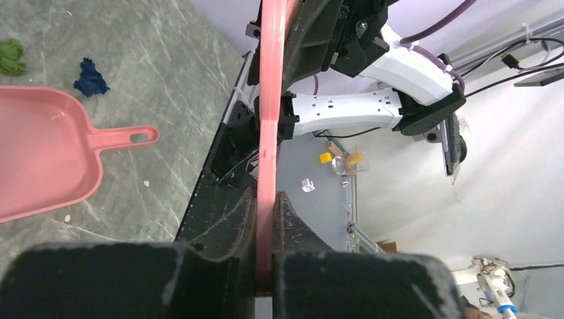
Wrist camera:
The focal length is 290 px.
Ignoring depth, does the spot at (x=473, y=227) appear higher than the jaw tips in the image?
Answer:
no
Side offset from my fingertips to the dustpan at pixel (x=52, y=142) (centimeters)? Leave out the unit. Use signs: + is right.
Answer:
-26.6
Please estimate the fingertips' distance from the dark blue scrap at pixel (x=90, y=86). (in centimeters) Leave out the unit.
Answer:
34.9
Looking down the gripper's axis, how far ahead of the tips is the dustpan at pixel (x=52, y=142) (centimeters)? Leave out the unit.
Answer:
14.5
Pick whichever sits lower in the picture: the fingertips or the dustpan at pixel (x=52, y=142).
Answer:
the fingertips
